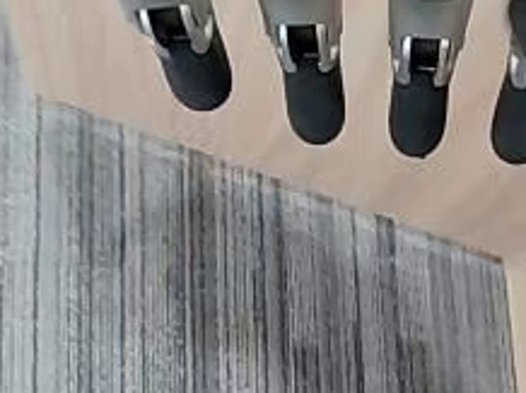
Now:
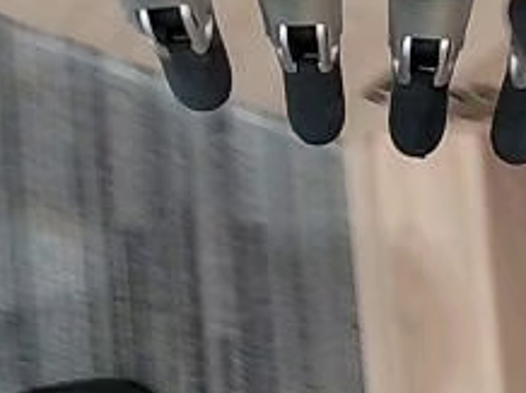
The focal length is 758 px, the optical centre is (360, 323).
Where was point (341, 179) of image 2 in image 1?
[503, 299]
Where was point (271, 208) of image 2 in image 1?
[435, 327]
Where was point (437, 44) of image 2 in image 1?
on the gripper
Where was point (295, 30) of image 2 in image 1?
on the gripper
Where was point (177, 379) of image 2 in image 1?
out of view
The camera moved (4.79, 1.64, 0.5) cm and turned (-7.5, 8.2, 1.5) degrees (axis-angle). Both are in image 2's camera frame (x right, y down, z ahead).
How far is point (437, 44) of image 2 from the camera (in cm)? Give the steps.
In image 1: it moves with the camera, so can't triangulate
Estimated depth ≈ 15.5 cm
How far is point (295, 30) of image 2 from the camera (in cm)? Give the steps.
In image 1: it moves with the camera, so can't triangulate
Estimated depth ≈ 15.8 cm
